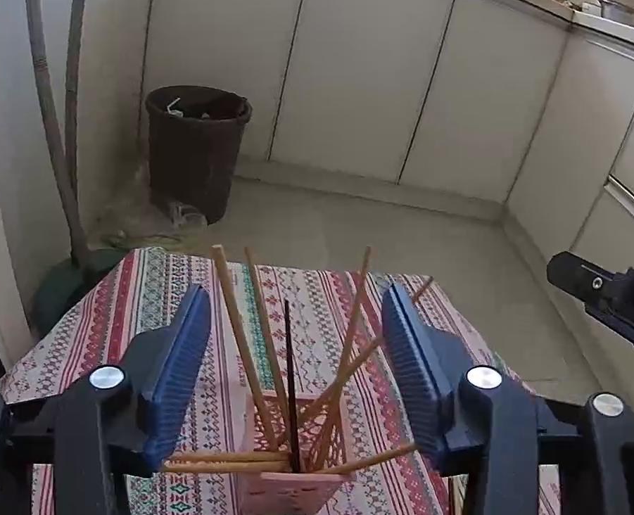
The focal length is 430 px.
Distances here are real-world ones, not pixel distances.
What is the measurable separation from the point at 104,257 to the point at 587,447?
882 millimetres

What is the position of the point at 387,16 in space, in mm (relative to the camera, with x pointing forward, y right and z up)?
(1003, 192, 623)

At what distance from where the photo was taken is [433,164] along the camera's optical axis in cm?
128.6

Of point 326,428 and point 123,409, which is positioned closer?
point 123,409

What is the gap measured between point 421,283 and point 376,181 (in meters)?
0.722

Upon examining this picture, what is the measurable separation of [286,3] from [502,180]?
34.54 inches

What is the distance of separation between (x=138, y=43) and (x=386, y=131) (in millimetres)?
738

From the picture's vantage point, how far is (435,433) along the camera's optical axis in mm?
72

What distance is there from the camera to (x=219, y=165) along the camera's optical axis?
978 mm

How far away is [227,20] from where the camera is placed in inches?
38.90

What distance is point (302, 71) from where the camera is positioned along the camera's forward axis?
108.8 centimetres

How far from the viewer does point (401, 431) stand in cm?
43.1

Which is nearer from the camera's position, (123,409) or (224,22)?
(123,409)

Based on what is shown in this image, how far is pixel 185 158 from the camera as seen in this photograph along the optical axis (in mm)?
930

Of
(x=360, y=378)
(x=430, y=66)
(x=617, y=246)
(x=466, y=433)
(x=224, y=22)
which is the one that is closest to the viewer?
(x=466, y=433)

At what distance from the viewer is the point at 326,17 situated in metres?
0.999

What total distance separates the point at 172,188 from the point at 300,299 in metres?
0.574

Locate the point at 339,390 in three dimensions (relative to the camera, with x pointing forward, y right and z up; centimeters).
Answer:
(32.2, 1.8, -10.2)

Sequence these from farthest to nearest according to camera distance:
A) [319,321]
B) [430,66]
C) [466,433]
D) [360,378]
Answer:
[430,66], [319,321], [360,378], [466,433]

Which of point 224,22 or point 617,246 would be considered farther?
point 224,22

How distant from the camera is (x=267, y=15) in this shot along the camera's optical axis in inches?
38.82

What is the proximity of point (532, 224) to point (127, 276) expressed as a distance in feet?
3.799

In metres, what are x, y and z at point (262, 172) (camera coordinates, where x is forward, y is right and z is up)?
(1.276, -0.162, 0.252)
